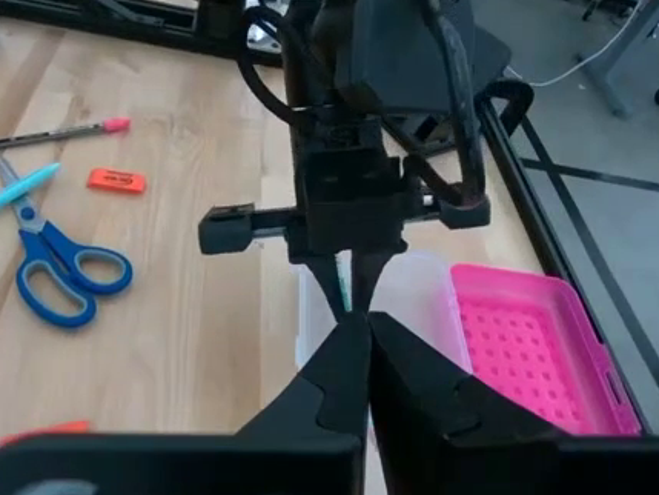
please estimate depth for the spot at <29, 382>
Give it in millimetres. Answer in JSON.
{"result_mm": 320}

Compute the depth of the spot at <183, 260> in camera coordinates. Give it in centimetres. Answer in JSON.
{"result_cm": 41.3}

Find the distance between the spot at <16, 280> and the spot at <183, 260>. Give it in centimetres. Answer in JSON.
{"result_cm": 12.3}

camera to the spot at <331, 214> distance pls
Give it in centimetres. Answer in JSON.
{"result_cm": 25.7}

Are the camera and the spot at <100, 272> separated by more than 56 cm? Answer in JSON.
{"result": false}

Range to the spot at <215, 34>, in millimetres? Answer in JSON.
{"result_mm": 607}

